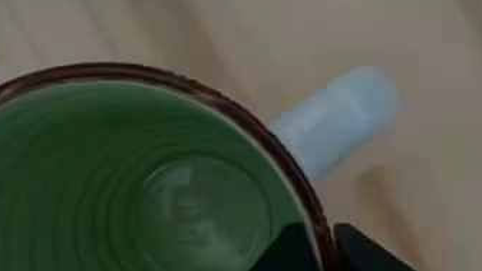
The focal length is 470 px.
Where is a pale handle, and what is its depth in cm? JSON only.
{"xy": [349, 111], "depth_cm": 10.4}
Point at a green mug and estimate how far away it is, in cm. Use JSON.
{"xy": [98, 197], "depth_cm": 13.5}
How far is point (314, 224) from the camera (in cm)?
8.5
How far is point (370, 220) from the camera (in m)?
0.241
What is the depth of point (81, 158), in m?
0.121
